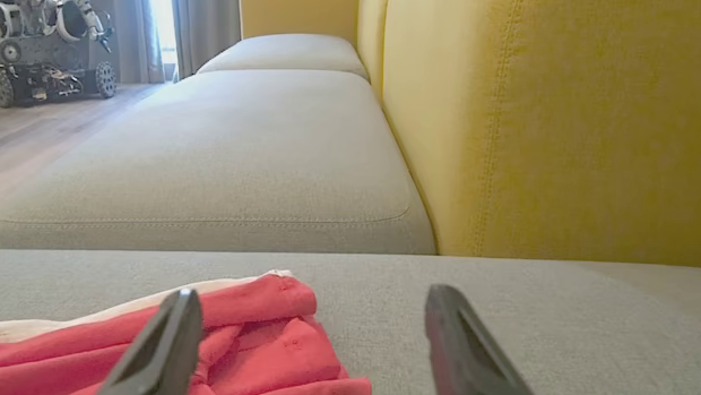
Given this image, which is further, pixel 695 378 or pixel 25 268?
pixel 25 268

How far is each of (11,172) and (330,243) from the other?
1.718 metres

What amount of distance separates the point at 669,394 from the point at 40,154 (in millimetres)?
2307

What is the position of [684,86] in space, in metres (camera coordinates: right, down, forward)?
(0.305, -0.100, 0.546)

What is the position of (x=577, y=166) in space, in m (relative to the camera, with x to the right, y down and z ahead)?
(0.221, -0.028, 0.572)

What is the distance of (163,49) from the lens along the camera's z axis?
3.676 m

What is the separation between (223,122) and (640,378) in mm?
745

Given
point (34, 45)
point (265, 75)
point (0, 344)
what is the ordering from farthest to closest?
point (34, 45), point (265, 75), point (0, 344)

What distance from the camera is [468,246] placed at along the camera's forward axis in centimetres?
62.9

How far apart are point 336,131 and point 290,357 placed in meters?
0.679

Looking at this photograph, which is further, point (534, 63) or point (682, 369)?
point (534, 63)

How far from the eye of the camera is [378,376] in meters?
0.292

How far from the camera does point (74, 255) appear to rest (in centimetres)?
44.9

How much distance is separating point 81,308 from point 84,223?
308 millimetres

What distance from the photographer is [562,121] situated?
558mm

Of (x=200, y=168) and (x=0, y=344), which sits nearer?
(x=0, y=344)

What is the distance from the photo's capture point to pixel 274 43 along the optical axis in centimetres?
223.2

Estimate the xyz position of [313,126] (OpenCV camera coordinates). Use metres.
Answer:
(-0.062, -0.115, 0.933)

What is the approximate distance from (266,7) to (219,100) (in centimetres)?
193.3

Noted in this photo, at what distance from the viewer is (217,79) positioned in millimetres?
1408

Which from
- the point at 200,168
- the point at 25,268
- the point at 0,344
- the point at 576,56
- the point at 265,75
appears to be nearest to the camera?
the point at 0,344

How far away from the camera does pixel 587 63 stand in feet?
1.774

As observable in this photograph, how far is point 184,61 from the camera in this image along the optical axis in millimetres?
3681
